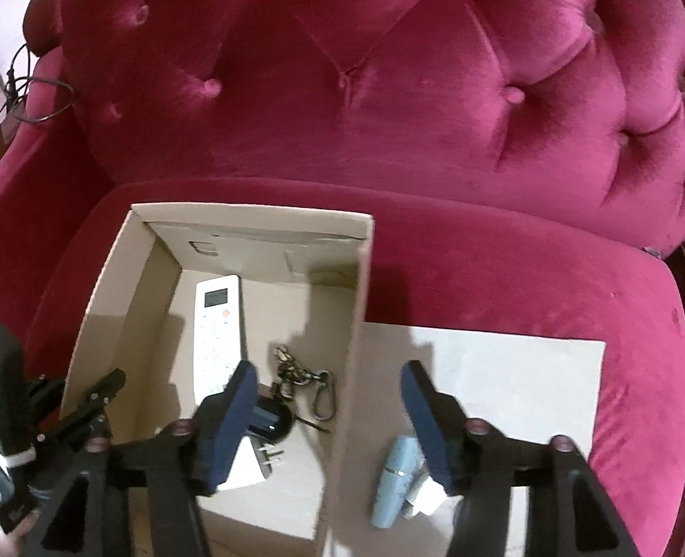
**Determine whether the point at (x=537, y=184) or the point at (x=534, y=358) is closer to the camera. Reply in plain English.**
The point at (x=534, y=358) is closer to the camera.

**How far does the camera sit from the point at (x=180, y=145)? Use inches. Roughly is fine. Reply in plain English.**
I'd estimate 14 inches.

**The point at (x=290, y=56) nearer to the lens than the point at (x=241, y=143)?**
yes

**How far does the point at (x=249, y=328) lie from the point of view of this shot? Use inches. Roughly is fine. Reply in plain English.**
11 inches or so.

